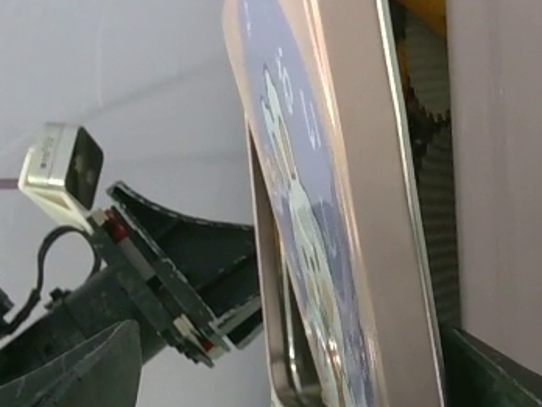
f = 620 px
(1) How far do the arm's fingertips sit from the lid at x=306, y=5 in mm? Roughly is fine. Spell it out.
Solution: seventy-nine millimetres
